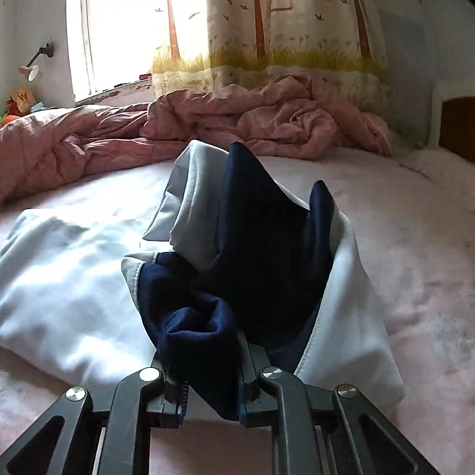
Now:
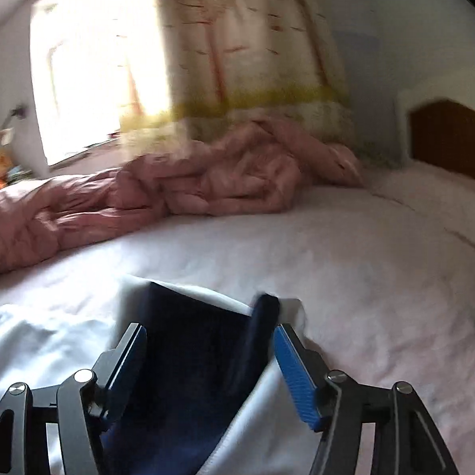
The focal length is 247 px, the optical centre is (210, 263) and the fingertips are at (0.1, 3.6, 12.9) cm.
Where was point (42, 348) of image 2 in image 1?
[72, 244]
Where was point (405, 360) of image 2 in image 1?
[438, 295]
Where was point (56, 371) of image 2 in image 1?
[87, 265]
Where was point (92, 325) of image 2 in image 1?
[130, 224]
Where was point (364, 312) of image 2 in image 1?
[399, 249]
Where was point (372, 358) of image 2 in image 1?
[410, 286]
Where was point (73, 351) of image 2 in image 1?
[110, 245]
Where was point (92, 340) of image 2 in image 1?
[131, 236]
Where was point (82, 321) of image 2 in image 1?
[118, 220]
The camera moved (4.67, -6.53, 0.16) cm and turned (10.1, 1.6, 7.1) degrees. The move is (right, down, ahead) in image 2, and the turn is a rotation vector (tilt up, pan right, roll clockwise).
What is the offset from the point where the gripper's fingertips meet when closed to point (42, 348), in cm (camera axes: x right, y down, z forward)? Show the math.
In image 1: (72, 244)
Lens distortion: too large to triangulate
Depth: about 25.0 cm
Right of the camera: about -21.7 cm
Down from the camera: about 10.9 cm
From the fingertips = (right, down, depth) - fingertips = (-21.7, 10.9, 25.0) - (0.1, 3.6, 12.9) = (-21.8, 7.3, 12.1) cm
Between the fingers? no
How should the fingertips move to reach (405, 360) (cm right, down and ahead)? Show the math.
In image 1: (438, 295)
Lens distortion: too large to triangulate
Depth: about 18.3 cm
Right of the camera: about 20.6 cm
Down from the camera: about 10.2 cm
From the fingertips = (right, down, depth) - fingertips = (20.6, 10.2, 18.3) - (0.1, 3.6, 12.9) = (20.5, 6.6, 5.4) cm
Between the fingers? no
